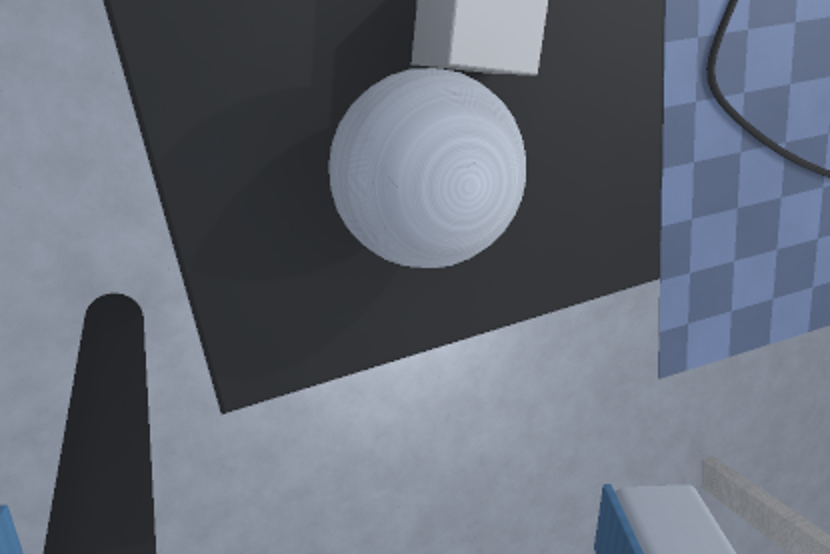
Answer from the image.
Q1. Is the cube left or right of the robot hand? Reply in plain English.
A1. Right.

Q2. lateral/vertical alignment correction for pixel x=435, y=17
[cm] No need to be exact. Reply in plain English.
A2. The move is 3 cm to the right and 6 cm up.

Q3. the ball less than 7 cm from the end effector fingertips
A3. no

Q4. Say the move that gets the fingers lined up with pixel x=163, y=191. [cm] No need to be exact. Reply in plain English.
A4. It needs 6 cm to the left and 0 cm up.

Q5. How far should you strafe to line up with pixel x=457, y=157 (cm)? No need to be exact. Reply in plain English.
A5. Should be 3 cm to the right.

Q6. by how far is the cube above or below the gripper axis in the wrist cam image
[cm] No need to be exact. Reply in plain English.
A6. Move 6 cm up.

